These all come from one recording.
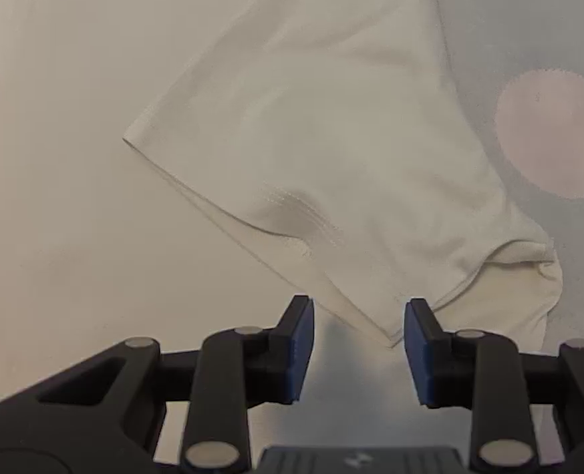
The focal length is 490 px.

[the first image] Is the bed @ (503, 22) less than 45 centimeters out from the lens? yes
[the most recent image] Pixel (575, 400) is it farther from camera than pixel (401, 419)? no
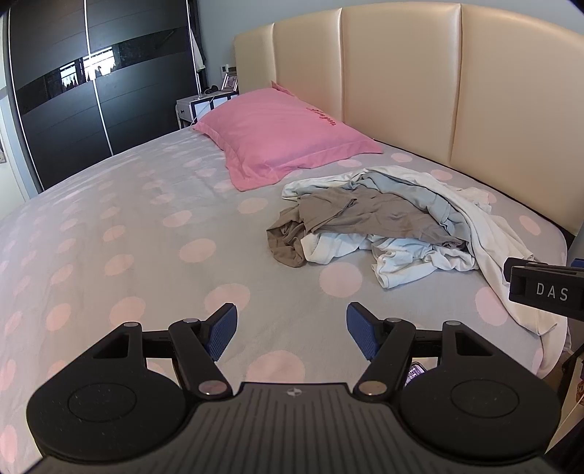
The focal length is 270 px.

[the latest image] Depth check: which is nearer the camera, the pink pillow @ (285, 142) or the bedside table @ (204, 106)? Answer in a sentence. The closer one is the pink pillow.
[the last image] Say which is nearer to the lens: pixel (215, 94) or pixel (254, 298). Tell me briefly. Pixel (254, 298).
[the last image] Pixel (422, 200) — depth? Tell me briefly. Maybe 41.3 centimeters.
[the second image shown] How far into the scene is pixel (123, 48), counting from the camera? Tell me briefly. Estimated at 149.6 centimeters.
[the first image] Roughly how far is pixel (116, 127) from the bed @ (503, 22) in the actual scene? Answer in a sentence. I get 20.7 centimeters.
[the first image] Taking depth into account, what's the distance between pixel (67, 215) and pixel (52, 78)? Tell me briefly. Close to 8.6 centimeters.
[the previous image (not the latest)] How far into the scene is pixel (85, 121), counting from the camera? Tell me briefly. About 23.9 centimeters from the camera.
